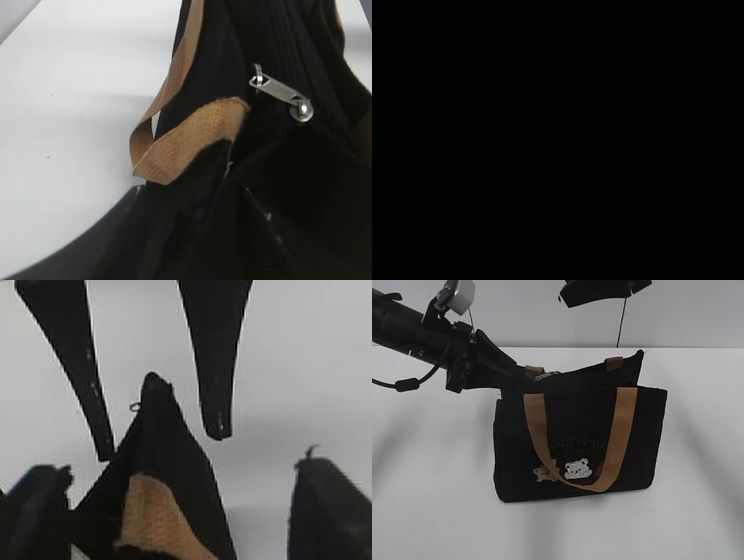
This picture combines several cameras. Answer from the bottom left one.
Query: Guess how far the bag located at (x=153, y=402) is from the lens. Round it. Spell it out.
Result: twenty-six centimetres
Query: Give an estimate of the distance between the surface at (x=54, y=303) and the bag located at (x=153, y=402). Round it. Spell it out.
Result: five centimetres
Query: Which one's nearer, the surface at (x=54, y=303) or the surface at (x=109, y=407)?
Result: the surface at (x=54, y=303)
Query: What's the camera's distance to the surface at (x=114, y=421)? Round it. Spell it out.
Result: forty-six centimetres
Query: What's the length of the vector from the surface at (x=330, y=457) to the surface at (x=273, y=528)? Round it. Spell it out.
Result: six centimetres
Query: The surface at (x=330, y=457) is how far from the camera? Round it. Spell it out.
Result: forty-five centimetres
